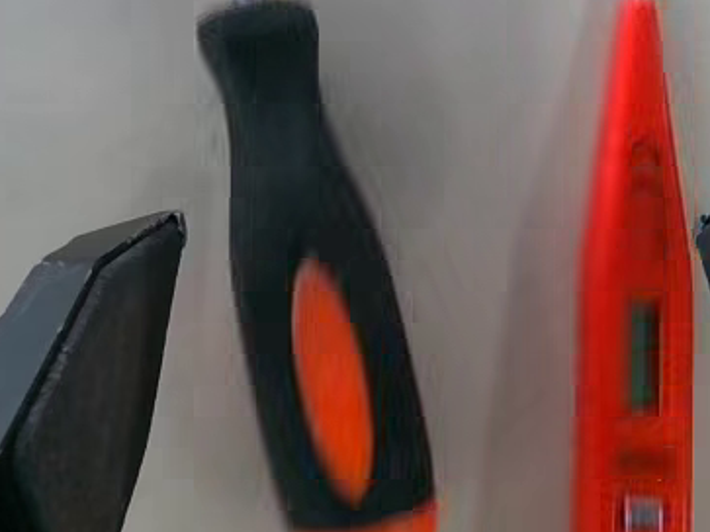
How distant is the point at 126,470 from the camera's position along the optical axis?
0.273 feet

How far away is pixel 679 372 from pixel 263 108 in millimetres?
71

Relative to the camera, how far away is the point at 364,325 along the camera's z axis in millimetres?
103

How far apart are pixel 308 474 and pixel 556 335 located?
4.3 cm

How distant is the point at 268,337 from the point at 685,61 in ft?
0.252

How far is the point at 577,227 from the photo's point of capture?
0.384 feet

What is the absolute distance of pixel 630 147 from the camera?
0.112 meters

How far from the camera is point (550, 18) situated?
4.54 inches

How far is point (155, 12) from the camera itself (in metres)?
0.110

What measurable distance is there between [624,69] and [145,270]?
0.076 meters

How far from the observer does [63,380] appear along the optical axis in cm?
6.7

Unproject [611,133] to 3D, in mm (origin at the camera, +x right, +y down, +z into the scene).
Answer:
(39, -20, 113)

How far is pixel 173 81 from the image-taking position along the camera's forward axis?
4.36 inches

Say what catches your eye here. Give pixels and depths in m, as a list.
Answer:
- orange tester screwdriver (630, 317): 0.112 m
- orange-and-black screwdriver (313, 354): 0.102 m

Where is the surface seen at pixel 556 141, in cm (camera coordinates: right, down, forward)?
(3.1, -1.9, 11.6)
